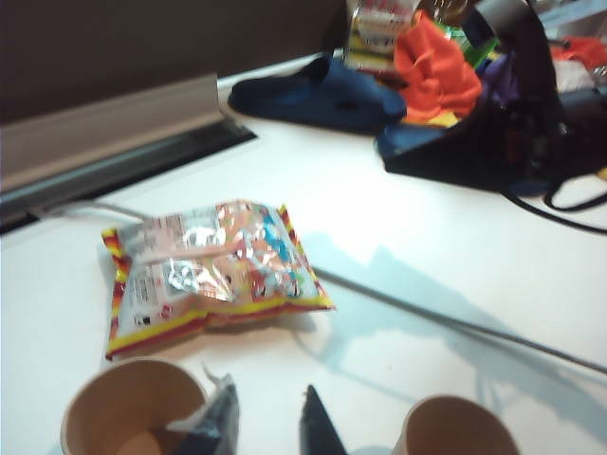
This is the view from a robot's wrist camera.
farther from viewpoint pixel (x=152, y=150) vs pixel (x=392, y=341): pixel (x=152, y=150)
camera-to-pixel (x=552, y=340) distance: 45.4 centimetres
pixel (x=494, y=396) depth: 39.4 centimetres
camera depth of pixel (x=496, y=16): 26.8 centimetres
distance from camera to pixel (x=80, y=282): 40.1 centimetres
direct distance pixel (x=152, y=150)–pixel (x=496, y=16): 43.9 centimetres
